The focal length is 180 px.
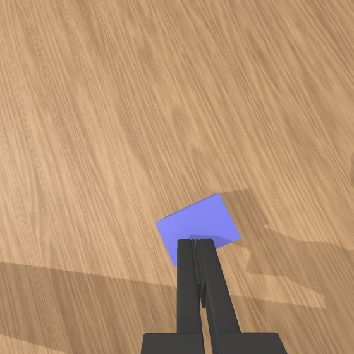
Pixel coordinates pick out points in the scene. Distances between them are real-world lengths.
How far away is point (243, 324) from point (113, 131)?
21.7cm

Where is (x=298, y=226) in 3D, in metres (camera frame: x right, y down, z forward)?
(0.103, 0.042, 0.149)

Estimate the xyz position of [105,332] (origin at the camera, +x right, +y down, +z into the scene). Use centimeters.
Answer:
(-6.9, 15.1, 17.0)

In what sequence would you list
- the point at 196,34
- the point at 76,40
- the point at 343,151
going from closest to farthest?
the point at 343,151 < the point at 196,34 < the point at 76,40

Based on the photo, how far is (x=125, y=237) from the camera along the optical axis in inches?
6.87

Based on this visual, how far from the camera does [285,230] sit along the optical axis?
0.493 ft

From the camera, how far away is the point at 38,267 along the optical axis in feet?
0.619

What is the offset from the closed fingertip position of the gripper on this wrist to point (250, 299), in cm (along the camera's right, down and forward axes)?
(5.1, 5.8, 3.5)

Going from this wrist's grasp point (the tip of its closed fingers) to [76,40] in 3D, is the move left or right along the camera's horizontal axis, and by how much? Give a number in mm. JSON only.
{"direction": "left", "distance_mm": 129}

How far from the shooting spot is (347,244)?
0.141 meters

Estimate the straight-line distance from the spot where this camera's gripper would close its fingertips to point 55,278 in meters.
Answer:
0.167

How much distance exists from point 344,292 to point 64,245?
10.11 inches

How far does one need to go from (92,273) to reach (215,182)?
0.154 m

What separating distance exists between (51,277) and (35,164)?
12.5cm

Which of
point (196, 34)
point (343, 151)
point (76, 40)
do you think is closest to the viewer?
point (343, 151)

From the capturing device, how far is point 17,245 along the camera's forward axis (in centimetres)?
19.6

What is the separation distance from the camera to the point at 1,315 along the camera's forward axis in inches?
7.55

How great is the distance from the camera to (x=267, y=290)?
14.9 cm

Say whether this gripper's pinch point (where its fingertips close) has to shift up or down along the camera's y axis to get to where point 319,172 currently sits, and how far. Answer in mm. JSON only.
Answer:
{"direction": "up", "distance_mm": 51}

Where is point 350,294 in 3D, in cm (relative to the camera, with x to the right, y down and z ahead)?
(13.7, 9.3, 13.8)

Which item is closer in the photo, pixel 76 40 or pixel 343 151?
pixel 343 151

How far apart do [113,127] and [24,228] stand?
15.1 cm

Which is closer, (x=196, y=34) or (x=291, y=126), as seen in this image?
(x=291, y=126)

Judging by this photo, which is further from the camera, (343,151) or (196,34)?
(196,34)

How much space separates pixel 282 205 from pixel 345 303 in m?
0.087

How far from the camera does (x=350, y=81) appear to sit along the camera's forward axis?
15.1 cm

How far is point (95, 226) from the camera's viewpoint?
0.181 meters
